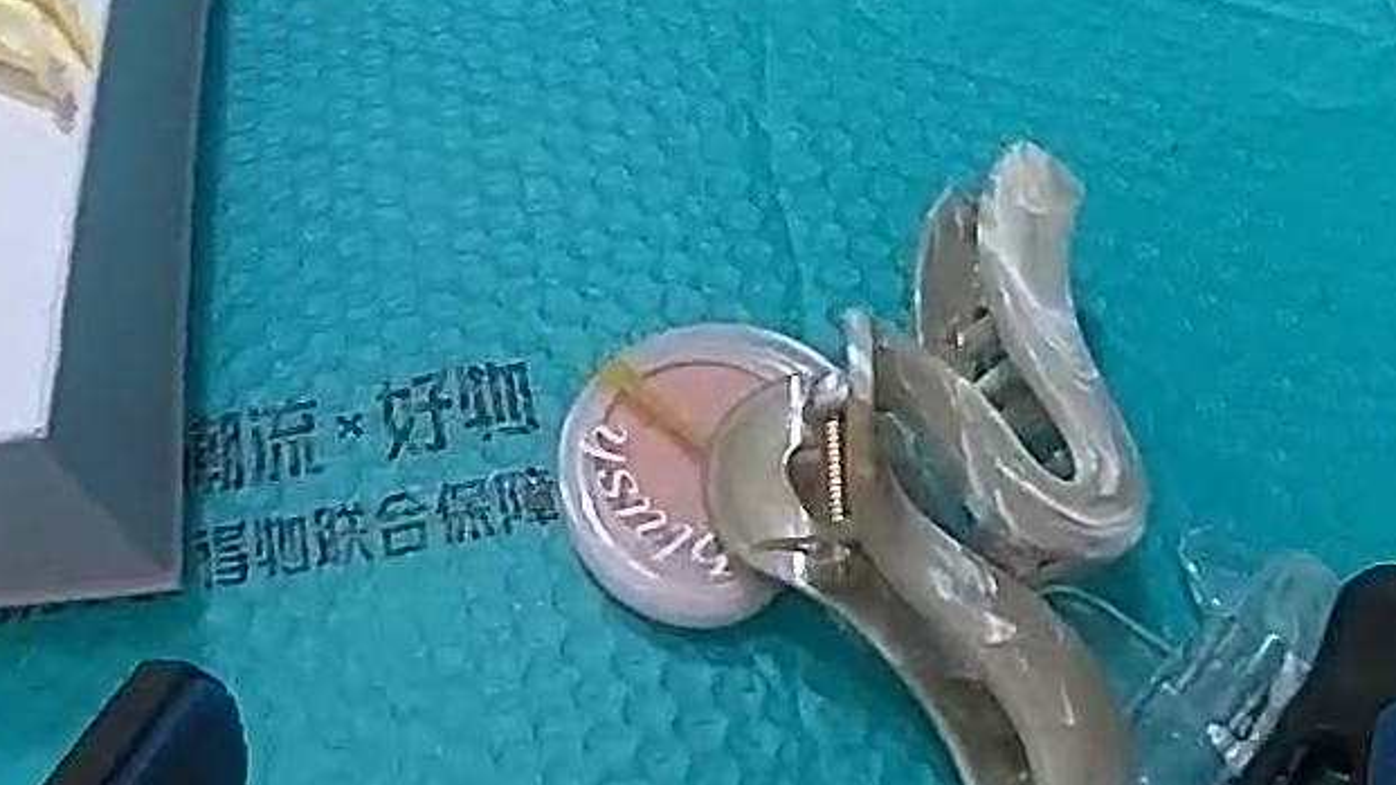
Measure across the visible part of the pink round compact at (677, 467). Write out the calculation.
Real span ~ 5.3 cm
Edges: (655, 622), (698, 326)
Span in pixels = sqrt((698 - 655)**2 + (622 - 326)**2) = 299 px
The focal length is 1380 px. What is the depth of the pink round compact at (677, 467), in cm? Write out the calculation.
Depth = focal length * real span / span in pixels = 1380 * 5.3 / 299 = 24.5 cm
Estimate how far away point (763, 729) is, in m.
0.219
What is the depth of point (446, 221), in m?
0.268
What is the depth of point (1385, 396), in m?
0.257
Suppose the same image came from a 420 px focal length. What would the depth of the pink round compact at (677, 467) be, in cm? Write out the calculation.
Depth = focal length * real span / span in pixels = 420 * 5.3 / 299 = 7.4 cm
